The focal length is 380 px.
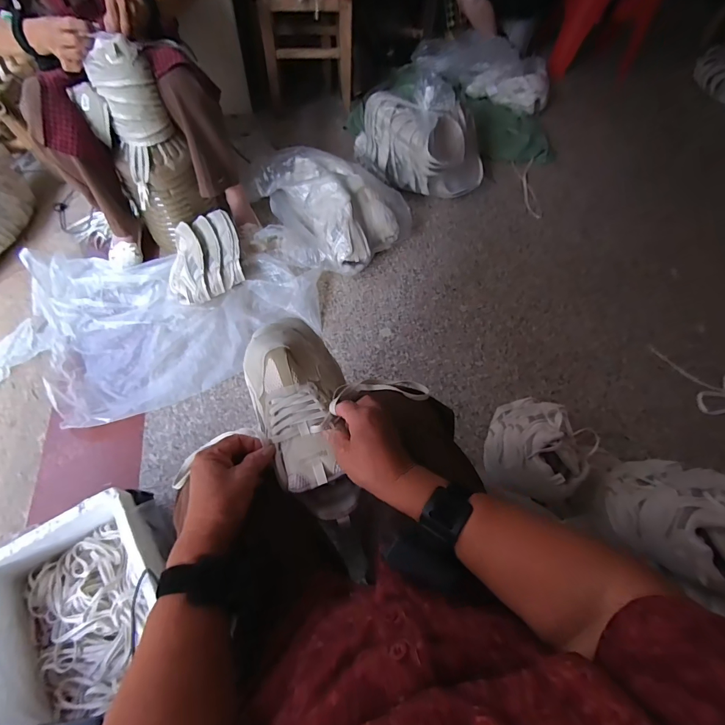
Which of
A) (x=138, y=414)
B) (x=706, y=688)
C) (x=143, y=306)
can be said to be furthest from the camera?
(x=143, y=306)

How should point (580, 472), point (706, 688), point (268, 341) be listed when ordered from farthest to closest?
1. point (580, 472)
2. point (268, 341)
3. point (706, 688)

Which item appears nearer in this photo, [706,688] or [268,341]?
[706,688]

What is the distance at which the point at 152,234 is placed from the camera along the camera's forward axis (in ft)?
3.690

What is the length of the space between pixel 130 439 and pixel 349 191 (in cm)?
86.9

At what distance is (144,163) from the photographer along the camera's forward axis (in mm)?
905

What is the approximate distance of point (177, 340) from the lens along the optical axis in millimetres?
1001

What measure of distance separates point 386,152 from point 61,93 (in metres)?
0.849

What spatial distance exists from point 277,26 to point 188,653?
1.852m

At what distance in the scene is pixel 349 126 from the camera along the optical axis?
154.2cm

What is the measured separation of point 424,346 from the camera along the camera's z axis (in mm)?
1048

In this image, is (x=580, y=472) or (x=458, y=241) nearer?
(x=580, y=472)

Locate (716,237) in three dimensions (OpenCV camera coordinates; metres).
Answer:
(1.125, -0.396, 1.209)

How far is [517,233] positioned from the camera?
129.0 centimetres

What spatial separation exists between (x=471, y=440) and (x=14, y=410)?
1102mm

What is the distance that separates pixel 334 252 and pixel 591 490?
33.02 inches

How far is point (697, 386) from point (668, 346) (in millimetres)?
125

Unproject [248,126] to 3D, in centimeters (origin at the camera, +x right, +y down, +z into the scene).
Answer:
(-46.2, -95.7, 154.5)

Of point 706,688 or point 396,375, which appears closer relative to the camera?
point 706,688

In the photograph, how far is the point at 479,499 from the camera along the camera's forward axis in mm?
343

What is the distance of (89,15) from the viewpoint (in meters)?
0.921

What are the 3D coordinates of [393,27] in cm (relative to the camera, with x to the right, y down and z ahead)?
(14.4, -156.4, 177.7)

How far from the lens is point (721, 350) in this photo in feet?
3.357
